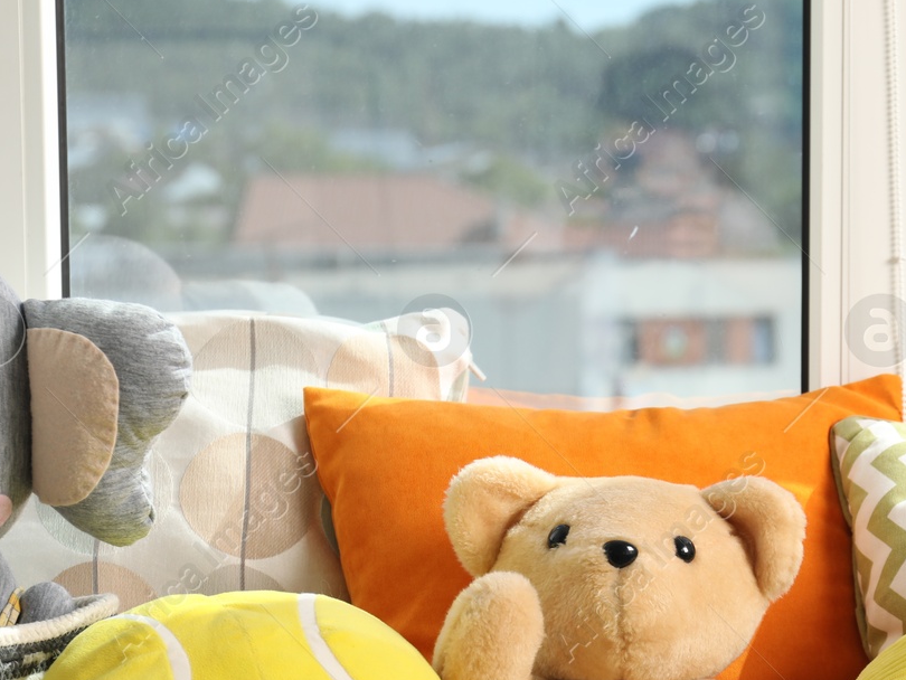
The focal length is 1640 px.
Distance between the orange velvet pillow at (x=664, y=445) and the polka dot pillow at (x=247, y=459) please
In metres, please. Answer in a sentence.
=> My estimate is 0.32 meters.
